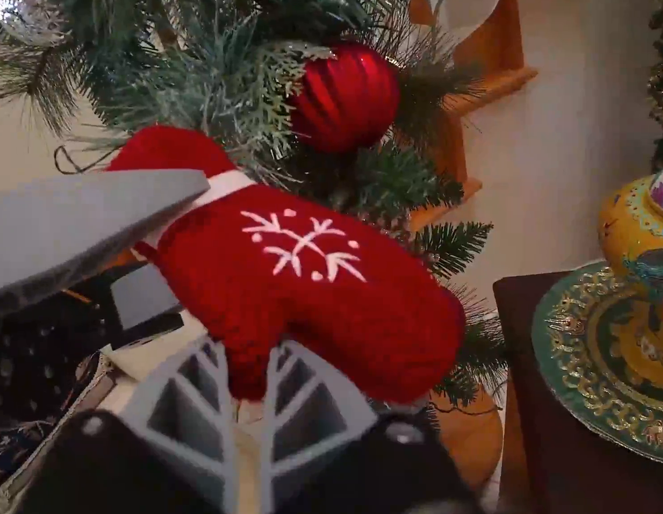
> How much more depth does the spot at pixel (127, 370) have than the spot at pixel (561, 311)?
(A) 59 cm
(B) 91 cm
B
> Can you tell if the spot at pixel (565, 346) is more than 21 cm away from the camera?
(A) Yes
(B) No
A
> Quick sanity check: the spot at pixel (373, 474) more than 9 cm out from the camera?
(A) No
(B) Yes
A
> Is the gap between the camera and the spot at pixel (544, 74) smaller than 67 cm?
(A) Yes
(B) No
B
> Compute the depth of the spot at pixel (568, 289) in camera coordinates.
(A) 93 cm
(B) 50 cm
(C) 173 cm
B
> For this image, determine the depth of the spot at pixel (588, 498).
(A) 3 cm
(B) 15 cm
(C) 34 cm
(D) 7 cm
C
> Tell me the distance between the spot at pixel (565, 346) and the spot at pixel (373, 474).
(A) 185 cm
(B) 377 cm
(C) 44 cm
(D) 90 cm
C
